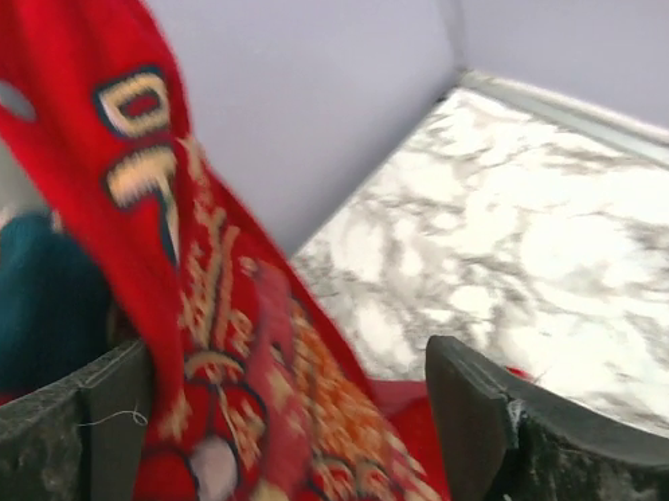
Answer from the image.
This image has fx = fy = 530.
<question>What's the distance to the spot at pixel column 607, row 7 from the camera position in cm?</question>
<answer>56.5</answer>
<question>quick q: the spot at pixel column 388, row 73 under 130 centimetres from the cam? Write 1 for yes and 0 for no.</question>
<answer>1</answer>
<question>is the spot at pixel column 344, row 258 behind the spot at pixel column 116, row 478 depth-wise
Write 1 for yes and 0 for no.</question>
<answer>1</answer>
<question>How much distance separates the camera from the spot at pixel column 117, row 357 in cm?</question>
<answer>12.0</answer>
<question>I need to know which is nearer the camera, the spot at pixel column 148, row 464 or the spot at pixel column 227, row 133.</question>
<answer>spot at pixel column 148, row 464</answer>
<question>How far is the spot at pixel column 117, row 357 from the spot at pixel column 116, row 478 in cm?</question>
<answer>2.7</answer>
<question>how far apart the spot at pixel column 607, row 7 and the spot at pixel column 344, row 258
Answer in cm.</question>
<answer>42.0</answer>
